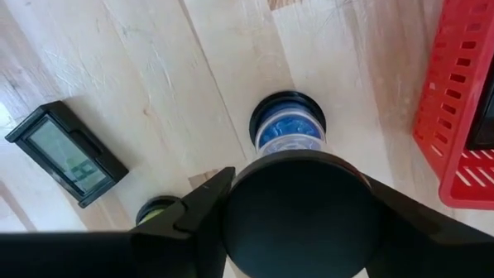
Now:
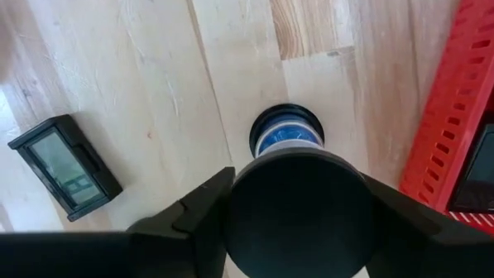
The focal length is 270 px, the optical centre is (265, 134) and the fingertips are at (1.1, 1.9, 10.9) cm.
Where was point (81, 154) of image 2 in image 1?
[80, 139]
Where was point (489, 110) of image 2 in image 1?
out of view
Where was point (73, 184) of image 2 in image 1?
[78, 171]
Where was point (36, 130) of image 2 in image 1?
[30, 120]
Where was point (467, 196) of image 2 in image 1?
[487, 134]
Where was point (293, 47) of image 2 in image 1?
out of view
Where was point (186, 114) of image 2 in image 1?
[180, 85]
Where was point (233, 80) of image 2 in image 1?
[223, 40]
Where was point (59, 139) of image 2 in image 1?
[55, 126]
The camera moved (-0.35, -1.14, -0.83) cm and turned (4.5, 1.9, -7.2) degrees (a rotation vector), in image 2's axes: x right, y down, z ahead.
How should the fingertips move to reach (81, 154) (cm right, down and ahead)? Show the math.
In image 1: (80, 139)
Lens distortion: small
Without the rotation = (80, 139) rotated by (-4.5, -1.9, 7.2) degrees = (66, 136)
Disparity in y = 136 - 154 = -18 px
Pixels from centre = 136 - 134 = 2 px
Depth = (focal length * move down - pixels from centre * move ahead) / disparity = (270 * (-1.14) - 2 * (-0.83)) / (-18) = (-307.8 - (-1.66)) / (-18) = -306.14 / (-18) = 17.0 cm
Right of the camera = (x - centre x) * depth / focal length = (81 - 265) * 17.0 / 270 = -11.6 cm
Down from the camera = (y - centre y) * depth / focal length = (154 - 134) * 17.0 / 270 = 1.3 cm
From the fingertips = (right, down, depth) - fingertips = (-11.6, 1.3, 17.0) - (1.1, 1.9, 10.9) = (-12.7, -0.6, 6.1) cm
Is that point where the fingertips would close? no
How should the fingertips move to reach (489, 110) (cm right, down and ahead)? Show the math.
In image 1: out of view, so can't triangulate
Depth by eye ~ 15.1 cm
Right of the camera ~ 12.7 cm
Down from the camera ~ -1.4 cm
From the fingertips = (right, down, depth) - fingertips = (12.7, -1.4, 15.1) - (1.1, 1.9, 10.9) = (11.6, -3.3, 4.2) cm
Is that point where the fingertips would close? no
